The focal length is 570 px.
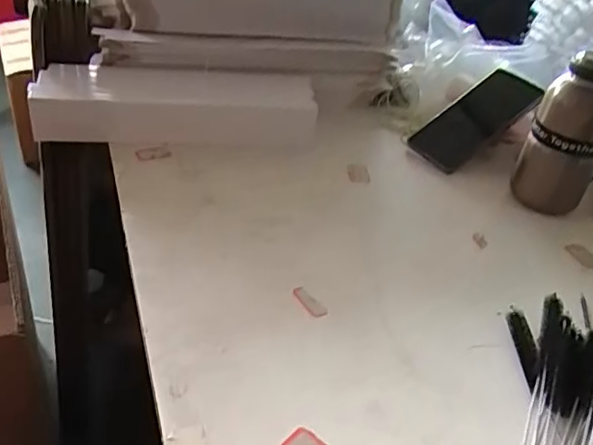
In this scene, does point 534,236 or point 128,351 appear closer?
point 534,236

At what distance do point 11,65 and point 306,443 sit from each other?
68.48 inches

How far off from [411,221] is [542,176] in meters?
0.152

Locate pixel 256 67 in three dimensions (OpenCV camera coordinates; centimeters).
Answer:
(-5.0, -19.5, 71.2)

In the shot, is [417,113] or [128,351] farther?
[128,351]

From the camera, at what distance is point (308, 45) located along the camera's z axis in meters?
0.727

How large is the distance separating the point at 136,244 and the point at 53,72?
0.950 ft

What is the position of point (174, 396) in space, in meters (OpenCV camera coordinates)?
(-0.082, 0.117, 0.379)

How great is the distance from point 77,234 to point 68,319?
220 millimetres

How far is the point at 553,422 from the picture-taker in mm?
381

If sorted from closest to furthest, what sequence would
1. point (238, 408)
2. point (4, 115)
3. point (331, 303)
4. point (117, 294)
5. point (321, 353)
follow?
point (238, 408) → point (321, 353) → point (331, 303) → point (117, 294) → point (4, 115)

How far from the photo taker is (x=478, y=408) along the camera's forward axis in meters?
0.395

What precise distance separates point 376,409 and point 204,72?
1.592 feet

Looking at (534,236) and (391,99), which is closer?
(534,236)

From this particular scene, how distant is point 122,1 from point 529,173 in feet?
1.750

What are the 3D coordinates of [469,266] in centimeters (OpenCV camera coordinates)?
(15.9, 4.1, 52.2)

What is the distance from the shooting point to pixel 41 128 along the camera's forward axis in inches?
23.76

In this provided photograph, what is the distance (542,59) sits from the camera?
0.723 metres

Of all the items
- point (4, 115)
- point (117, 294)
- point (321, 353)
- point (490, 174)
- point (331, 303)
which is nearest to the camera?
point (321, 353)

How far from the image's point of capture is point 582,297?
1.642ft

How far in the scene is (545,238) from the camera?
57.0cm

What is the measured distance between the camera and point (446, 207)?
59.4cm

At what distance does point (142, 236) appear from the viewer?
51.5 centimetres
